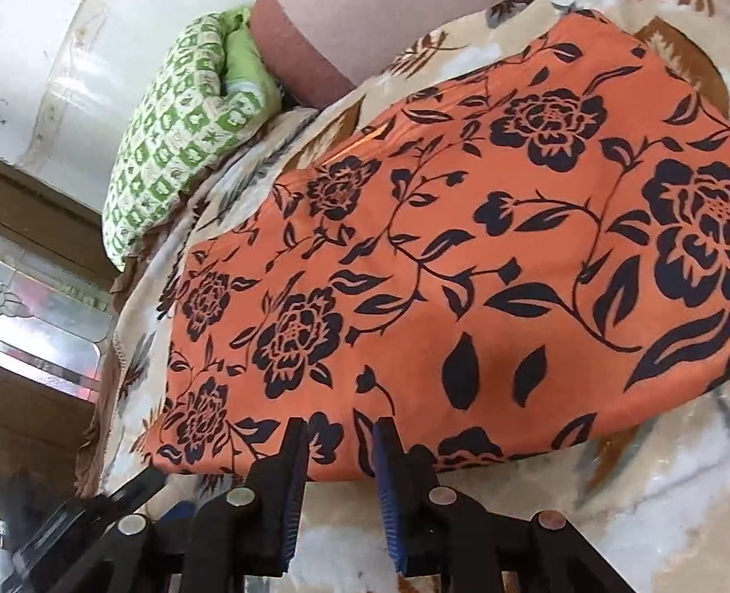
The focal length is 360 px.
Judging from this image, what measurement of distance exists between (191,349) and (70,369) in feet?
2.757

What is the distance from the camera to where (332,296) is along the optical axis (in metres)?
0.222

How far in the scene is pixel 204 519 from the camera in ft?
0.206

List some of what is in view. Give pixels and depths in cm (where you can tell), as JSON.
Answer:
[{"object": "orange floral garment", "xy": [478, 270]}, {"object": "green checked pillow", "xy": [171, 152], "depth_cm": 47.4}, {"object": "pink cushion", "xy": [360, 5]}, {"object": "leaf-patterned blanket", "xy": [625, 535]}]

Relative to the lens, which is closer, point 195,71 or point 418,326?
point 418,326

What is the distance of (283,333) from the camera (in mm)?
237

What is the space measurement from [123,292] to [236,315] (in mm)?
441

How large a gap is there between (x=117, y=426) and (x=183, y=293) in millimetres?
303

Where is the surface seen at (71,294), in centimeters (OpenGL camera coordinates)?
(-88.5, 3.0, -83.7)

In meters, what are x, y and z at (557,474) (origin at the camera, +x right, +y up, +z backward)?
(0.081, -0.070, -0.120)

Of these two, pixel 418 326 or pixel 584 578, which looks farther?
pixel 418 326

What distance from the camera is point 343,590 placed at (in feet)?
0.474

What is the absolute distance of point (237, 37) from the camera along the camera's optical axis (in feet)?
1.658

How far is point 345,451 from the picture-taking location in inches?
6.37

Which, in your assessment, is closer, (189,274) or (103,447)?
(189,274)

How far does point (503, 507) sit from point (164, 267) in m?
0.577

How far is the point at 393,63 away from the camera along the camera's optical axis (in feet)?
1.318

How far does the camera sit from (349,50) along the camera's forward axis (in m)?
0.419
